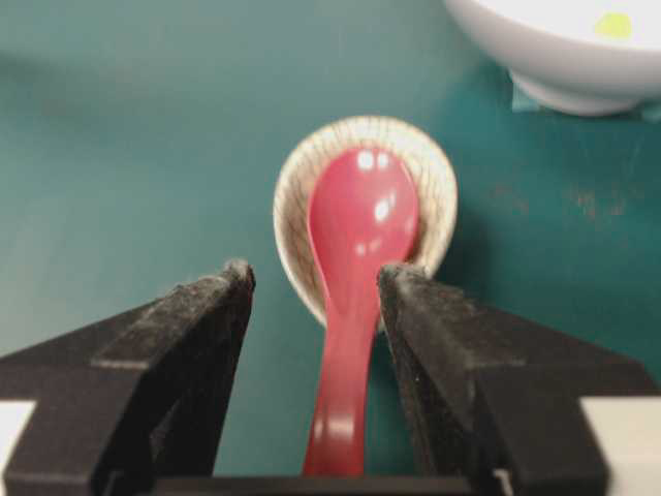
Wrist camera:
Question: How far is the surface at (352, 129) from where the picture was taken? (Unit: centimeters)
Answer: Roughly 23.9 cm.

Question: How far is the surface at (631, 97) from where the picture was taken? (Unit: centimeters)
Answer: Roughly 23.7 cm.

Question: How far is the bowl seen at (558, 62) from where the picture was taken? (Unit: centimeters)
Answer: Roughly 22.3 cm.

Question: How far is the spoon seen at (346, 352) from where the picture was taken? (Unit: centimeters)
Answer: Roughly 18.5 cm.

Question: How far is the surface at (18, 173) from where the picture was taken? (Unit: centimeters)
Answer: Roughly 28.1 cm.

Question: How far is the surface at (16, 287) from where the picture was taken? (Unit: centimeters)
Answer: Roughly 24.7 cm.

